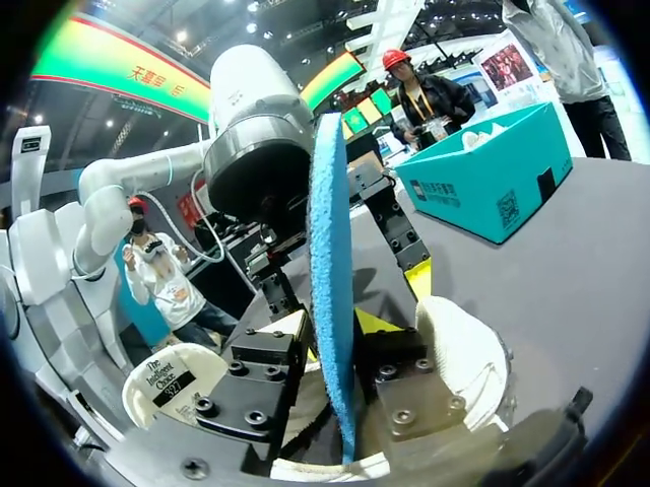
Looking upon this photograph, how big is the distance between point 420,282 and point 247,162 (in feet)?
0.400

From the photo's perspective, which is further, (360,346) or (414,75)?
(414,75)

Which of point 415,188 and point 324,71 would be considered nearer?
point 415,188

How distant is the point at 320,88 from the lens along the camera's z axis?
216.98 inches

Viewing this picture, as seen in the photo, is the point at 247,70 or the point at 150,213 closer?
the point at 247,70

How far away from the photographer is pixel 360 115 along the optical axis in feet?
19.253

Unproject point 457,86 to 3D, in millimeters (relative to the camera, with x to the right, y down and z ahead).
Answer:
(867, -996, 1011)

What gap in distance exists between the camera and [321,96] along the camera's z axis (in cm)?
563.2

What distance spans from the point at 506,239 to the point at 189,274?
2.522m

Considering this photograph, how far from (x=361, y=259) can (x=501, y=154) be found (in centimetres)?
38.6

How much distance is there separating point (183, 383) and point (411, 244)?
0.556 feet

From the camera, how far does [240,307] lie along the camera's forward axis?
2069 millimetres

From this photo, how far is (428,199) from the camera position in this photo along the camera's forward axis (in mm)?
446

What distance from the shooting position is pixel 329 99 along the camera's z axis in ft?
19.004

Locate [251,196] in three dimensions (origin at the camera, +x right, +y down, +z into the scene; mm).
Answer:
(-47, -22, 123)

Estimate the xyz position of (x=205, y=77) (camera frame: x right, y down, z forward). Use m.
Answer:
(-3.019, -3.804, 3.552)

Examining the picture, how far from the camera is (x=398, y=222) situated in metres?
0.138

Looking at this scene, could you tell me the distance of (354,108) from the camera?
580.7 cm

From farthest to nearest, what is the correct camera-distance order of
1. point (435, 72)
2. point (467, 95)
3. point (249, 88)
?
point (435, 72) > point (467, 95) > point (249, 88)

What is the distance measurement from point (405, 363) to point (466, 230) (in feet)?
1.144

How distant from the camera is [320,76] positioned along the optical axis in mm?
5363

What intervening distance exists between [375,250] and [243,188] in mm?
439

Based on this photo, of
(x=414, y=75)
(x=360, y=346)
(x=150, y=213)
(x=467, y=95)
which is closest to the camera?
(x=360, y=346)
